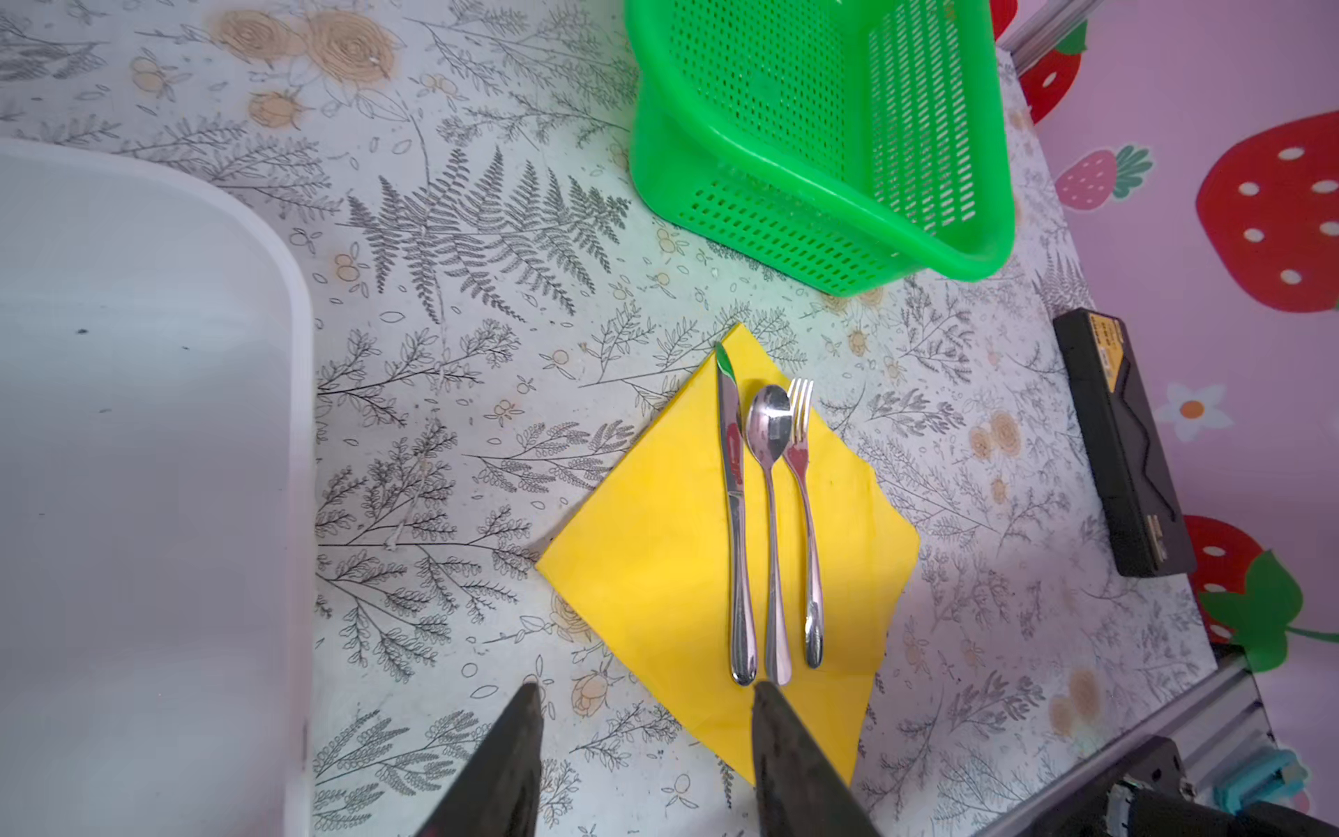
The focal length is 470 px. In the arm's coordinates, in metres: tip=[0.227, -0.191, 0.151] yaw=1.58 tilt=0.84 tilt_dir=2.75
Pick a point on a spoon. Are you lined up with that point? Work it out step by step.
Spoon: at (769, 413)
Where the gripper would land if it went straight down: (523, 641)
Error right in the picture ~ 0.134 m
Error up in the picture ~ 0.115 m
Picture right, in the arm's axes = (cos(yaw), sin(yaw)) = (cos(1.58), sin(1.58)) = (-0.009, 1.000)
Picture up, in the arm's axes = (-sin(yaw), cos(yaw)) = (-1.000, -0.009)
Move = error right * picture right + error up * picture up = 0.134 * (-0.009, 1.000) + 0.115 * (-1.000, -0.009) = (-0.116, 0.133) m
Target = tip + move = (0.227, -0.191) + (-0.116, 0.133) = (0.111, -0.058) m
Length of the move = sqrt((-0.116)**2 + 0.133**2) = 0.176 m
Lined up (within 0.02 m)? 0.176 >= 0.02, so no
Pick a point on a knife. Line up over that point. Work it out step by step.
Knife: at (727, 388)
Where the gripper would land if it went straight down: (523, 641)
Error right in the picture ~ 0.114 m
Error up in the picture ~ 0.133 m
Picture right, in the arm's axes = (cos(yaw), sin(yaw)) = (cos(1.58), sin(1.58)) = (-0.009, 1.000)
Picture up, in the arm's axes = (-sin(yaw), cos(yaw)) = (-1.000, -0.009)
Move = error right * picture right + error up * picture up = 0.114 * (-0.009, 1.000) + 0.133 * (-1.000, -0.009) = (-0.134, 0.113) m
Target = tip + move = (0.227, -0.191) + (-0.134, 0.113) = (0.093, -0.078) m
Length of the move = sqrt((-0.134)**2 + 0.113**2) = 0.175 m
Already lined up (within 0.02 m)? 0.175 >= 0.02, so no
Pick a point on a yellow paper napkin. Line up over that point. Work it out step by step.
Yellow paper napkin: at (634, 562)
Where the gripper would land if it went straight down: (523, 641)
Error right in the picture ~ 0.054 m
Error up in the picture ~ 0.034 m
Picture right, in the arm's axes = (cos(yaw), sin(yaw)) = (cos(1.58), sin(1.58)) = (-0.009, 1.000)
Picture up, in the arm's axes = (-sin(yaw), cos(yaw)) = (-1.000, -0.009)
Move = error right * picture right + error up * picture up = 0.054 * (-0.009, 1.000) + 0.034 * (-1.000, -0.009) = (-0.034, 0.054) m
Target = tip + move = (0.227, -0.191) + (-0.034, 0.054) = (0.193, -0.137) m
Length of the move = sqrt((-0.034)**2 + 0.054**2) = 0.064 m
Already lined up (within 0.02 m)? 0.064 >= 0.02, so no
